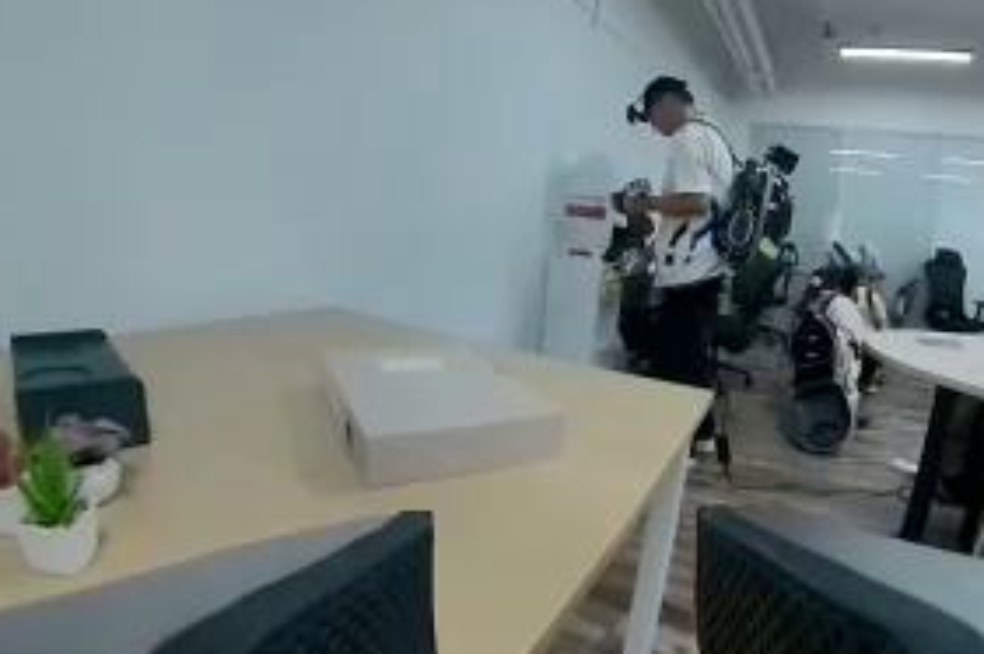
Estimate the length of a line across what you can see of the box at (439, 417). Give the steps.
Actual size: about 23.3 cm
Endpoints: (344, 417), (562, 417)
Size in pixels = 562 - 344 = 218 px
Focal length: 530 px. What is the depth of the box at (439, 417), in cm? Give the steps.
Depth = focal length * actual size / size in pixels = 530 * 23.3 / 218 = 56.6 cm
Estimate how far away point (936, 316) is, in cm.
448.6
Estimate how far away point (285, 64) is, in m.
1.12
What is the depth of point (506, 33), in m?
1.89
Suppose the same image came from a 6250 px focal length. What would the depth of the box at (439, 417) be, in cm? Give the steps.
Depth = focal length * actual size / size in pixels = 6250 * 23.3 / 218 = 668.0 cm
